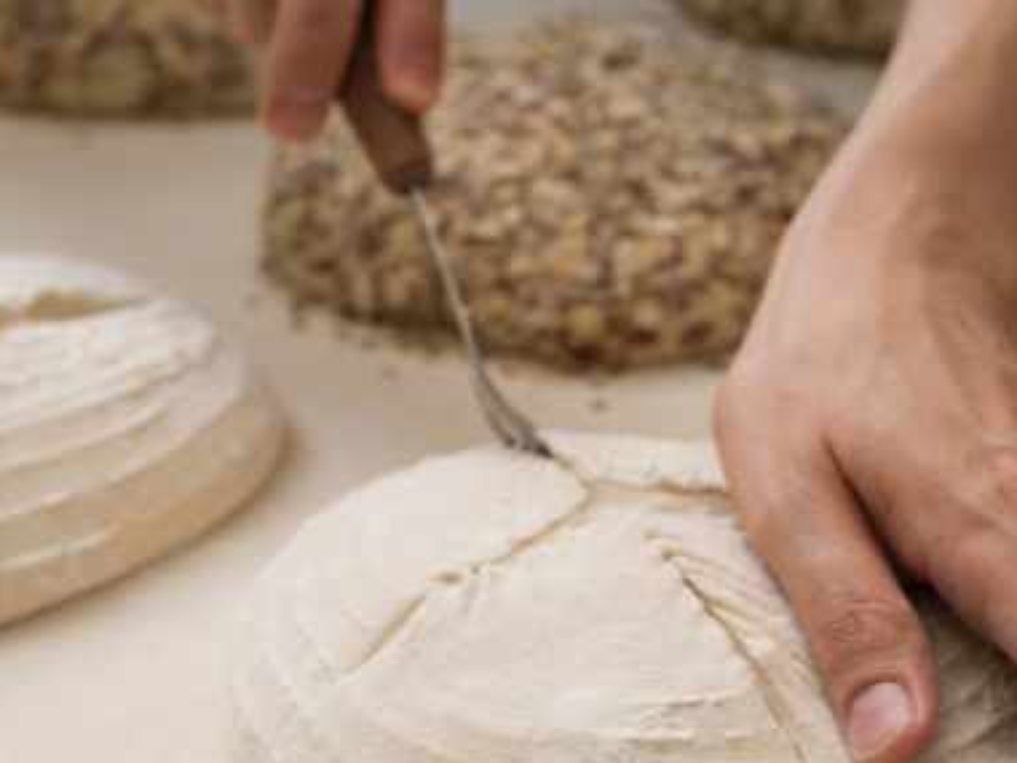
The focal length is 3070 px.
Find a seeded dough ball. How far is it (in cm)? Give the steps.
Location: (566, 196)
Edge pixels: (266, 244), (833, 148)
Apparent size = sqrt((833 - 266)^2 + (244 - 148)^2) = 575 px
Actual size ≈ 20.8 cm
Distance from the camera = focal length * actual size / apparent size = 3070 * 20.8 / 575 = 111.1 cm
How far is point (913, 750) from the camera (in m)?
0.80
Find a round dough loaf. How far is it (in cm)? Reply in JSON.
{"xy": [616, 716], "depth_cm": 81.0}
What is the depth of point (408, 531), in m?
0.88
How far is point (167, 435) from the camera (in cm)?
97.1
